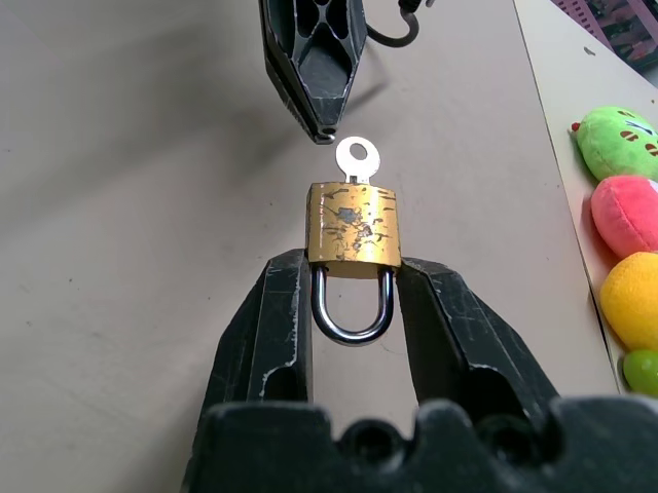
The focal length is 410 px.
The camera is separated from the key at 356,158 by 0.123 m.
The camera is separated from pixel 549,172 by 0.348 m.
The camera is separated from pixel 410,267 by 0.099 m.
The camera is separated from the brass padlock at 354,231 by 0.102 m.
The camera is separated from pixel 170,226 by 0.155 m.
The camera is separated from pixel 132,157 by 0.159 m.
